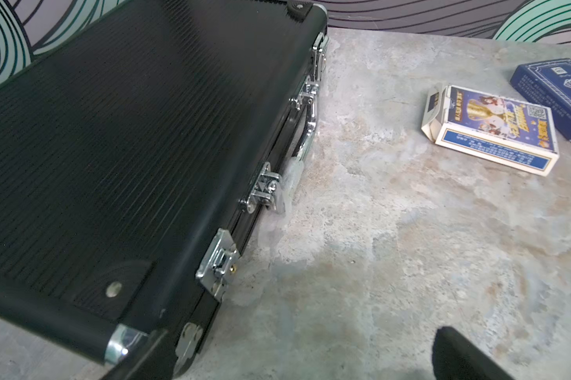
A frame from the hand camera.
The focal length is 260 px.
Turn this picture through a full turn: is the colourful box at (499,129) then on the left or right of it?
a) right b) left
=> a)
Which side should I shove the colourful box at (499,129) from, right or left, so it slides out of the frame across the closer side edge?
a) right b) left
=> b)
